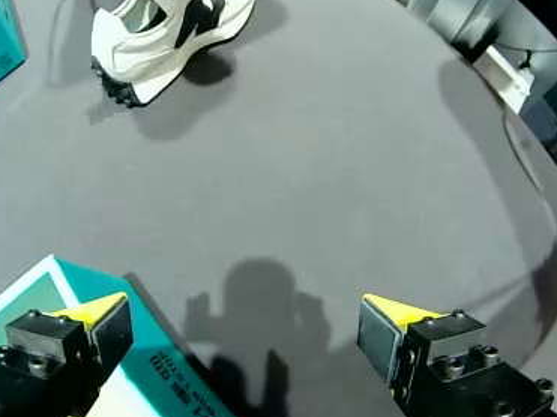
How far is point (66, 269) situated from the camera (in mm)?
162

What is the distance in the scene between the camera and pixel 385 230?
33.4cm

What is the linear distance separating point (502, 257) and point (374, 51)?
344 mm

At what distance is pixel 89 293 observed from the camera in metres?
0.17

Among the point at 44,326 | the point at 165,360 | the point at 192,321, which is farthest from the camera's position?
the point at 192,321

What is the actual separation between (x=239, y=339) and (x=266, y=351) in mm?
28

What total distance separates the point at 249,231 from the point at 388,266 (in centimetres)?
15.1

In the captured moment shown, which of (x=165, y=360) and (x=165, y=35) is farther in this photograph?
(x=165, y=35)

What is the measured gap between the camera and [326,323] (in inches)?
11.71

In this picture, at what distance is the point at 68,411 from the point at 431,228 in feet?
1.21

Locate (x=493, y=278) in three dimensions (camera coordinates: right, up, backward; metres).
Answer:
(0.275, -0.094, -0.332)

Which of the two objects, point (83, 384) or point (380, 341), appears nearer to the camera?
point (83, 384)

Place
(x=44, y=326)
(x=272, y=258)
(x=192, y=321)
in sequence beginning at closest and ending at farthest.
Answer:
1. (x=44, y=326)
2. (x=192, y=321)
3. (x=272, y=258)

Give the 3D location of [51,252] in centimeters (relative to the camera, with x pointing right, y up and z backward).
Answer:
(-24.3, -5.3, -27.8)

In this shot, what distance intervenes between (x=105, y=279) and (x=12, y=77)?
1.293 feet

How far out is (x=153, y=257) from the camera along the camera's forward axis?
0.29 metres

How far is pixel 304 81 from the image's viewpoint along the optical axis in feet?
1.25

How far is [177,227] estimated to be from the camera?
12.13 inches

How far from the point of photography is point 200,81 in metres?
0.36

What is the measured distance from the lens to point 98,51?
0.28 m

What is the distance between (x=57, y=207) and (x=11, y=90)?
23.7 cm

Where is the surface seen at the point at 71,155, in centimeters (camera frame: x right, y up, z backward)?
(-24.4, 6.0, -31.4)

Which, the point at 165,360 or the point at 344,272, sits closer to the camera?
the point at 165,360
